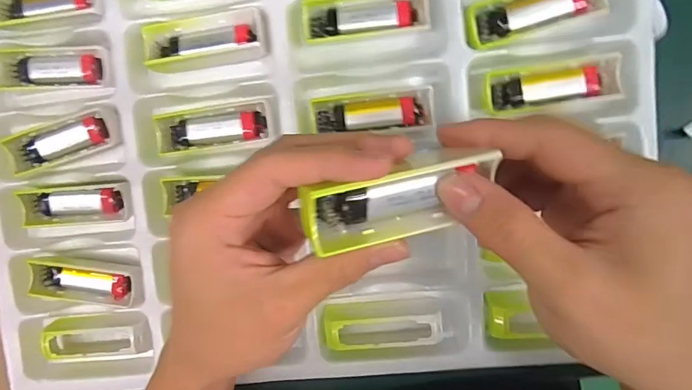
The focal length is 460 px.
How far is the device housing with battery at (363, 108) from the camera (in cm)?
31.0
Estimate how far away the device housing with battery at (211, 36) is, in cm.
30.8
